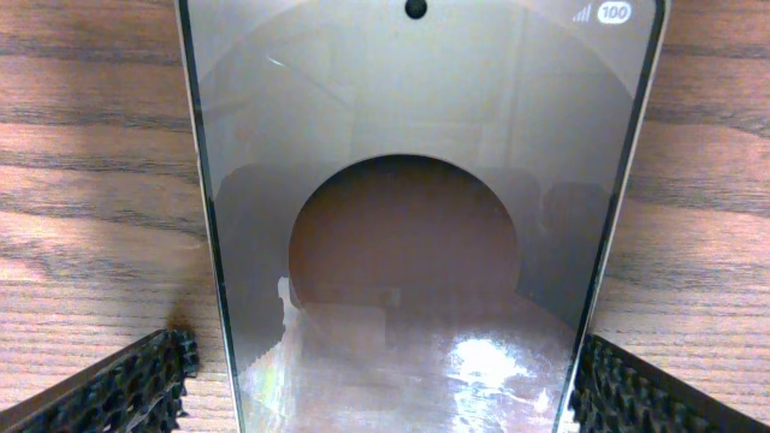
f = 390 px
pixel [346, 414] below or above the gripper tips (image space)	below
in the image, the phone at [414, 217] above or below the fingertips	above
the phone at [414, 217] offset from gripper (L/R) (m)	0.006 to the right
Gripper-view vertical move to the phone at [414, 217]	up
